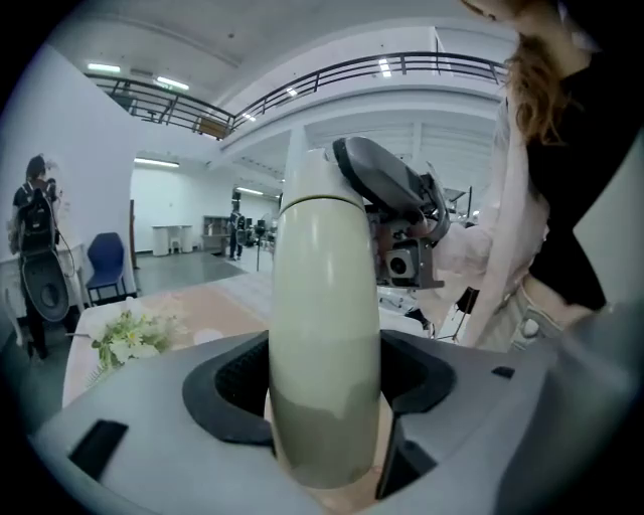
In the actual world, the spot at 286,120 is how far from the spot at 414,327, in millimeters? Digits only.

2755

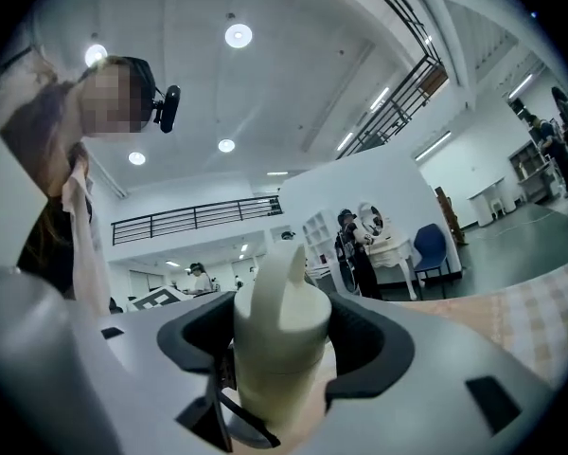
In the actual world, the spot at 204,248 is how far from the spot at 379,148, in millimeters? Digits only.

5334

